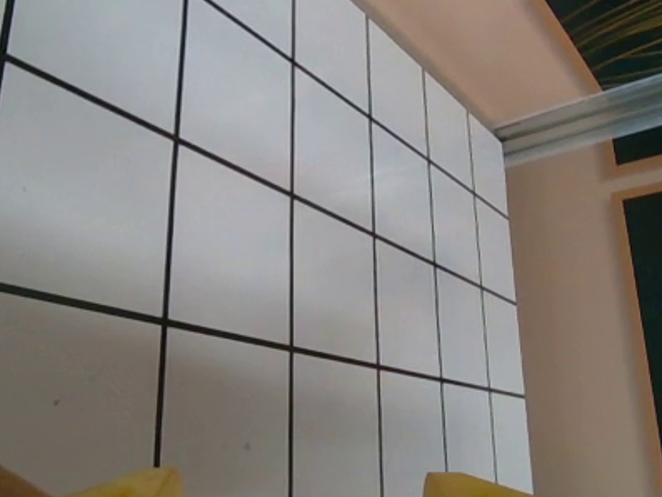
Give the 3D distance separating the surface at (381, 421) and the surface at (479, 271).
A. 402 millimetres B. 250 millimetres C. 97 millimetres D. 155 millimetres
B. 250 millimetres

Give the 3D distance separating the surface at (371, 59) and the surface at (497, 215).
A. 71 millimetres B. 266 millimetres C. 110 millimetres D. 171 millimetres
B. 266 millimetres

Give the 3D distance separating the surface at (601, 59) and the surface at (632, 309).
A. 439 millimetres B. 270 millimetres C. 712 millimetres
B. 270 millimetres

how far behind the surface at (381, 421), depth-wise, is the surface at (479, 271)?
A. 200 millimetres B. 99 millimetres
A. 200 millimetres

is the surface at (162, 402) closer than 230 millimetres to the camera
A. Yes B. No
B. No

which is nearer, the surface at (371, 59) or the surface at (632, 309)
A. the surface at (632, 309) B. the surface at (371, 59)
B. the surface at (371, 59)

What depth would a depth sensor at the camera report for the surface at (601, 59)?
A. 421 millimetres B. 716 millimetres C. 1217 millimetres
B. 716 millimetres

